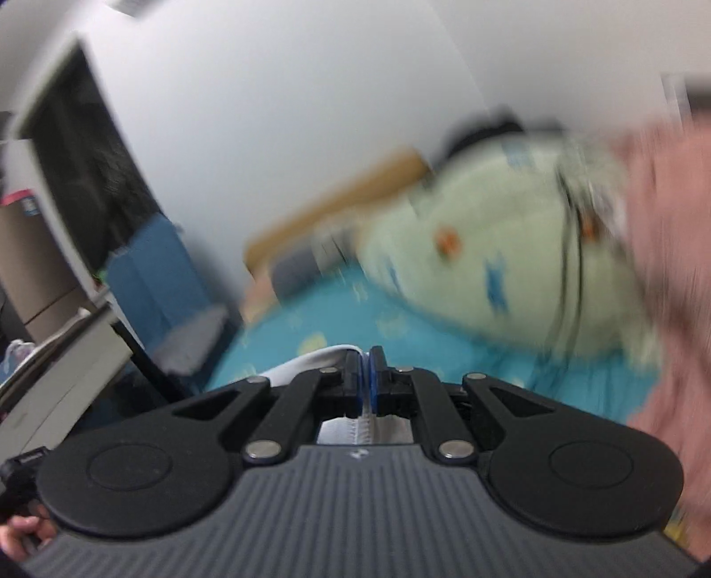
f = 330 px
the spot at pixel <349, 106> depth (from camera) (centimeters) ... 117.8
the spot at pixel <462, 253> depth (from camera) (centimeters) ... 41.8
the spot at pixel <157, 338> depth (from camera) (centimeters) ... 148.9
